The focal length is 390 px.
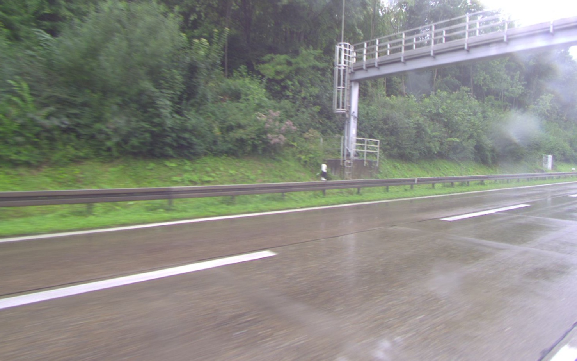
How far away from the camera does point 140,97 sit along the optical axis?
1377 cm

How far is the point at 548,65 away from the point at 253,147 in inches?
2439

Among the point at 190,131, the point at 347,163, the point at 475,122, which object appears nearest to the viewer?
the point at 190,131

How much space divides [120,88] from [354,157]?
11.5 metres

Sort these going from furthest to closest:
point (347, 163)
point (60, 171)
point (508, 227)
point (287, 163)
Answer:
point (347, 163)
point (287, 163)
point (60, 171)
point (508, 227)

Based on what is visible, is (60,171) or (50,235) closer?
(50,235)

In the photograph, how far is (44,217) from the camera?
28.2ft

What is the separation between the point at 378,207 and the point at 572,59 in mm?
70498

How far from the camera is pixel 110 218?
876cm

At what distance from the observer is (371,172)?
21128 mm

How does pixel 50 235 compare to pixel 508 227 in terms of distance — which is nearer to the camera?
pixel 50 235

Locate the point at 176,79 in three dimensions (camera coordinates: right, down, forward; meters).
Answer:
(-4.44, -3.83, 15.06)

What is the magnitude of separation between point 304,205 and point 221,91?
9.87 meters

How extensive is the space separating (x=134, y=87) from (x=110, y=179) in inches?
136

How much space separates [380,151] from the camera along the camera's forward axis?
22.9 metres

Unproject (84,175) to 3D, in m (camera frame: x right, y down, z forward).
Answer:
(-6.60, -0.16, 12.46)

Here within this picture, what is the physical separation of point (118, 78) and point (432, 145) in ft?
68.3

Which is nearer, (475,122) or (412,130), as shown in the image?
(412,130)

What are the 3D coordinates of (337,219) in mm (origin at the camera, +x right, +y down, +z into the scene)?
(1215, 923, 9741)

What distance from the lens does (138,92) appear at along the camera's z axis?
14410 mm

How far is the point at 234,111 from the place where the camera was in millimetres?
17376

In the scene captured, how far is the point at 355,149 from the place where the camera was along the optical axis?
2078 cm

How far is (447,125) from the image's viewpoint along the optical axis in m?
30.7
